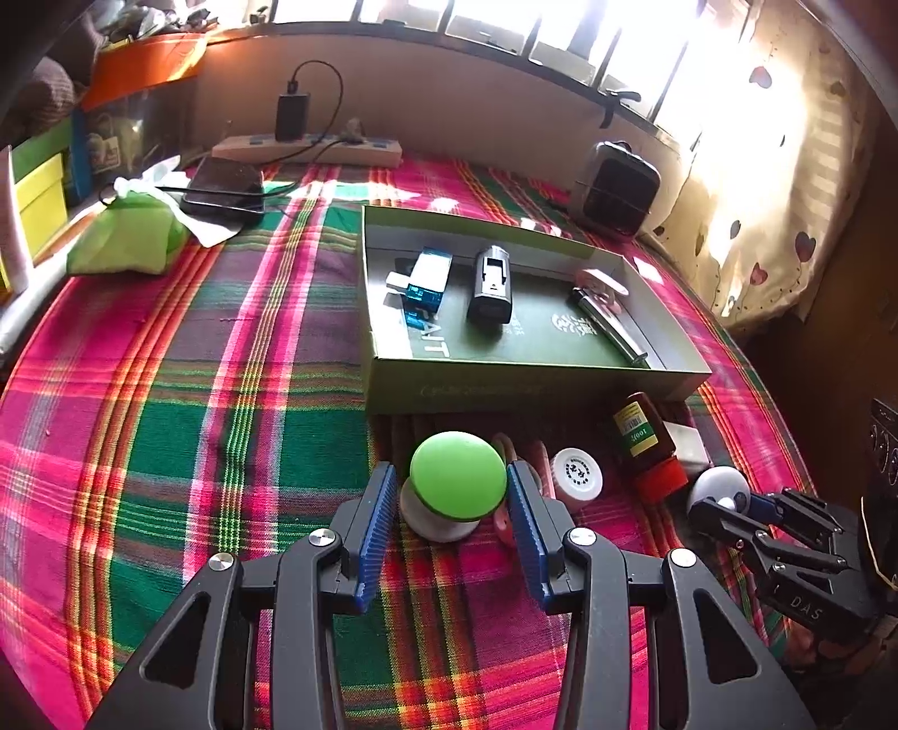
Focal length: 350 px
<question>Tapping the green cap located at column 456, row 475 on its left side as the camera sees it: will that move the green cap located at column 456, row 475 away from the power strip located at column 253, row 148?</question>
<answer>yes</answer>
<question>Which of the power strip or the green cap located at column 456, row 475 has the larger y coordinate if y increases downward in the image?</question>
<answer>the green cap</answer>
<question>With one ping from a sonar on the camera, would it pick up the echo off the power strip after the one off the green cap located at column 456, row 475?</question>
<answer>yes</answer>
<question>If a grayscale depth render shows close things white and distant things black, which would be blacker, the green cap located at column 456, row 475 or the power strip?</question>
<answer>the power strip</answer>
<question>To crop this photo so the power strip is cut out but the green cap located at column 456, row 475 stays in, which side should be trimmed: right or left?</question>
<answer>left</answer>
